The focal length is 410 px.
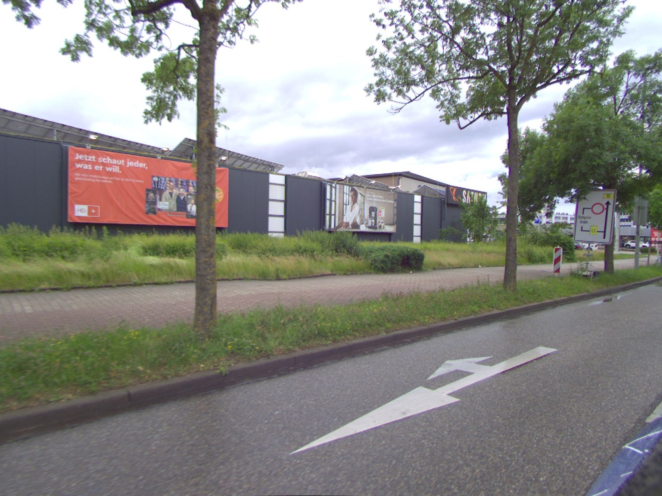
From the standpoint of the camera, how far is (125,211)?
19.1 meters

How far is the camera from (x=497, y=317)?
8864 millimetres

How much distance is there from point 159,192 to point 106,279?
11335 mm

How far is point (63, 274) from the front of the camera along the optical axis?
937cm

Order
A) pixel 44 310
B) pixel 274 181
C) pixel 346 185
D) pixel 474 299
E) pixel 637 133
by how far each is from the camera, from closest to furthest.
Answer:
pixel 44 310 < pixel 474 299 < pixel 637 133 < pixel 274 181 < pixel 346 185

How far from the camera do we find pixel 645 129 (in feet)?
56.1

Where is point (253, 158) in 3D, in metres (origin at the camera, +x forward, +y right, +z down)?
(27.16, -5.21, -5.80)

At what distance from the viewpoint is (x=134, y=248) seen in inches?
510

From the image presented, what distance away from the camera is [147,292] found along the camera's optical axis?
8997mm

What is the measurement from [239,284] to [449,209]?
109 ft

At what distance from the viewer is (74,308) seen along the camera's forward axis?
283 inches

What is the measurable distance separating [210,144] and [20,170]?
1619 centimetres

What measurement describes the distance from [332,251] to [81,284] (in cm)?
958

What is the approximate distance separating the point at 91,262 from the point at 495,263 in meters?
20.3

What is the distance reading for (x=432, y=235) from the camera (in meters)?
38.5

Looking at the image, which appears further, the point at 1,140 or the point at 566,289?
the point at 1,140

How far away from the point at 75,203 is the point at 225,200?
749 centimetres

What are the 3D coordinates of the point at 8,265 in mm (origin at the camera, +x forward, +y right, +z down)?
(8928, -7316, 382)

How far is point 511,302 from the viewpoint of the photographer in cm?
991

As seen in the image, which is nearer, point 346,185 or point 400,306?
point 400,306

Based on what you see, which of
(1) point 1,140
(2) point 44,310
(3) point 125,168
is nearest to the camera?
(2) point 44,310

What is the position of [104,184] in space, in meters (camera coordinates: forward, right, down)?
(18.38, -10.47, -2.81)

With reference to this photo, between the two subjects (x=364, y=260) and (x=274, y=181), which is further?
(x=274, y=181)
